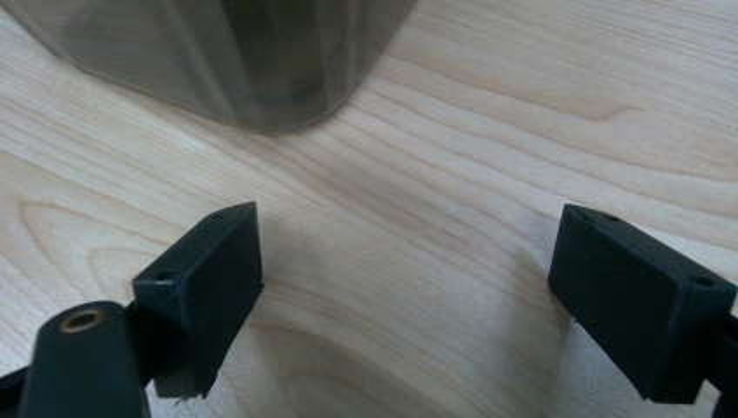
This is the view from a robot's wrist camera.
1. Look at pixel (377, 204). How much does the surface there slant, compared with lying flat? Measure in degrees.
0°
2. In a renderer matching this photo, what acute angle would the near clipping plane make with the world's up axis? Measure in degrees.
62°
